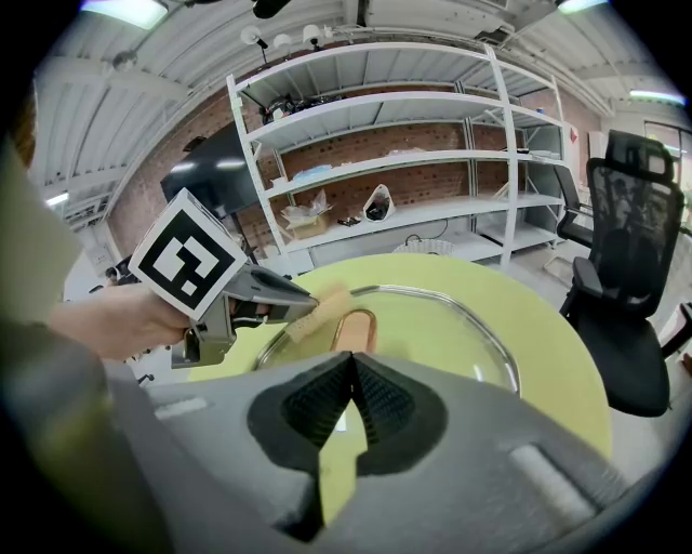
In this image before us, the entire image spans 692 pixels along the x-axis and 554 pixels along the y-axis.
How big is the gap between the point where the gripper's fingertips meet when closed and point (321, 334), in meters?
0.139

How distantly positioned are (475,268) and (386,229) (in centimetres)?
161.5

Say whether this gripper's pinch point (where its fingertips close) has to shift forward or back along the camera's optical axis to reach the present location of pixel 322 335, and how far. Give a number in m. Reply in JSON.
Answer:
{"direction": "forward", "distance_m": 0.124}

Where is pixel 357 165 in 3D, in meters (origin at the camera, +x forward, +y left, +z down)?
(0.946, -0.041, -0.689)

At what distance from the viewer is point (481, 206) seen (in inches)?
43.18

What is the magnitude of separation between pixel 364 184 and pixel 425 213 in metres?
0.761

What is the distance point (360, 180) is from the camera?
1.565 metres

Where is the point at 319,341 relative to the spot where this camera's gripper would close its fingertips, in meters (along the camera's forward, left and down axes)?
(0.117, 0.039, 0.049)

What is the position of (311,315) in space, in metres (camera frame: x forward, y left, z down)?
(0.204, 0.051, 0.057)

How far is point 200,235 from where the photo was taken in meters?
0.083

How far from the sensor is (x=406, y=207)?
153.1 cm

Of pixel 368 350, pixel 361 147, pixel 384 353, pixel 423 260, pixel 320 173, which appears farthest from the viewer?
pixel 361 147

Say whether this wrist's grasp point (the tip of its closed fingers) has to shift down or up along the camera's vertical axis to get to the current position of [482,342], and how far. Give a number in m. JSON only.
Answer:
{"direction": "down", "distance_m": 0.030}

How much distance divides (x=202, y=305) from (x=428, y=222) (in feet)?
6.624

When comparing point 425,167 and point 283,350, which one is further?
point 425,167

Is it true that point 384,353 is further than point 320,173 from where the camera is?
No

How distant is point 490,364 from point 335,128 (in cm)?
176.9

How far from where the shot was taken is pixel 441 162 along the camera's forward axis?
1450 millimetres

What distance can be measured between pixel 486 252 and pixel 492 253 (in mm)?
75

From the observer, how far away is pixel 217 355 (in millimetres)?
132

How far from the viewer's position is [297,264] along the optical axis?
194.8cm

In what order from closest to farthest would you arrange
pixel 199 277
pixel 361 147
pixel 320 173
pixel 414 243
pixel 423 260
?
1. pixel 199 277
2. pixel 423 260
3. pixel 320 173
4. pixel 414 243
5. pixel 361 147

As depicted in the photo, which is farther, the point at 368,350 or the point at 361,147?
the point at 361,147

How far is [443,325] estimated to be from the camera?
7.52 inches

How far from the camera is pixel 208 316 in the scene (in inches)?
3.92

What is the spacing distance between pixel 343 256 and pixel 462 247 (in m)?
1.310

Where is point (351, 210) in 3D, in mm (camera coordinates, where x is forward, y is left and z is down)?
(1718, -10, -668)
